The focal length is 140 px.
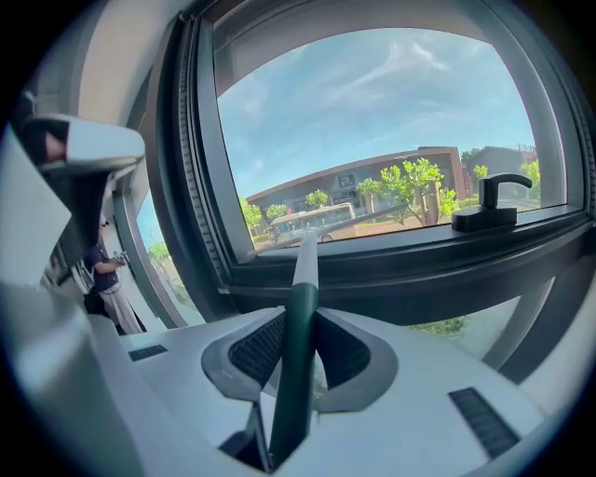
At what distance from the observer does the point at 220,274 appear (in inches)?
8.69

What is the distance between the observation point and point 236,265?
0.226 m

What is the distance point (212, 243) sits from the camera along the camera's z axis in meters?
0.211

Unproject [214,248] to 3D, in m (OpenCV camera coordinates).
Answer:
(-0.141, 0.015, 0.213)

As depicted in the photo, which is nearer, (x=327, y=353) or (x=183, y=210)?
(x=327, y=353)

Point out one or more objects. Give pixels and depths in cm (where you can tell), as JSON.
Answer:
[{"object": "person", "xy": [105, 270]}, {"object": "dark green handle", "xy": [296, 354], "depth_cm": 8.1}, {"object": "black window handle", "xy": [490, 200]}]

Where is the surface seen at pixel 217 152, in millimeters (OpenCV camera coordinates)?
(-148, -158, 209)

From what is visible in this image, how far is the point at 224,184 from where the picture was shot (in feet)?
0.739

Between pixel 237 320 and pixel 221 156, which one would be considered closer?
pixel 237 320

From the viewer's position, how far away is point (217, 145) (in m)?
0.208

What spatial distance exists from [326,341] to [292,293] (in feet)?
0.137

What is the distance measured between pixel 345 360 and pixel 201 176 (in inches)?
11.11

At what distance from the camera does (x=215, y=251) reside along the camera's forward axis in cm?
21.5

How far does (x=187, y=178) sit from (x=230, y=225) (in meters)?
0.106

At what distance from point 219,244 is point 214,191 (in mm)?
89

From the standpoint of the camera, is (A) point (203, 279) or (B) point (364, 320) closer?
(B) point (364, 320)

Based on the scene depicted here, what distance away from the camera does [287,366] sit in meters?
0.078

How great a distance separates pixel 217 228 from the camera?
21.6 cm
